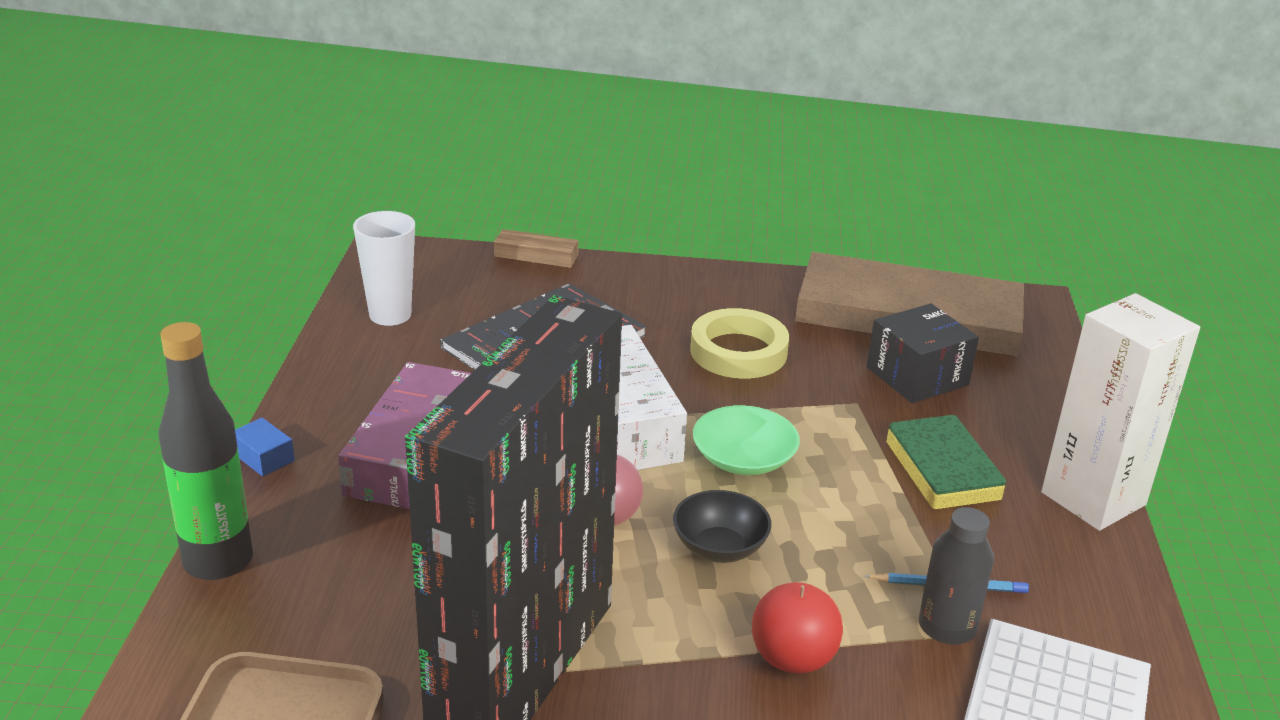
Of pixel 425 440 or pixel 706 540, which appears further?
pixel 706 540

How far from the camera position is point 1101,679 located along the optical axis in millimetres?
1101

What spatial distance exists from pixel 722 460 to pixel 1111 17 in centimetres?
288.3

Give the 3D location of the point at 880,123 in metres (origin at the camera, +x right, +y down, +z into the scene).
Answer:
(0.679, -0.667, 3.889)

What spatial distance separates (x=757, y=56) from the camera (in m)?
4.003

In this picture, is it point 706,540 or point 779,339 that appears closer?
point 706,540

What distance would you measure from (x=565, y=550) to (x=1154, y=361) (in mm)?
543

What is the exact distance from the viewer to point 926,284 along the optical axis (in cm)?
160.2

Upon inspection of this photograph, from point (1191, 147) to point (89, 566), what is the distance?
3.053 meters

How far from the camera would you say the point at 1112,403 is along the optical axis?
1.227 metres

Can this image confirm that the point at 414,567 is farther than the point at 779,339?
No

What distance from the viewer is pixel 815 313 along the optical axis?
1570mm

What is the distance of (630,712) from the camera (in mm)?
1074

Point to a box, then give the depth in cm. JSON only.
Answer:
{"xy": [1118, 409], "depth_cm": 122.4}

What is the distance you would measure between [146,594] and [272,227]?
1252 mm

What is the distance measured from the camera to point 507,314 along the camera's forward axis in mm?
1548

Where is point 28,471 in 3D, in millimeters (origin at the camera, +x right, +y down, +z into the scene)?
(-1073, 196, 2418)

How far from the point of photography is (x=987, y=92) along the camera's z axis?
392.8 cm
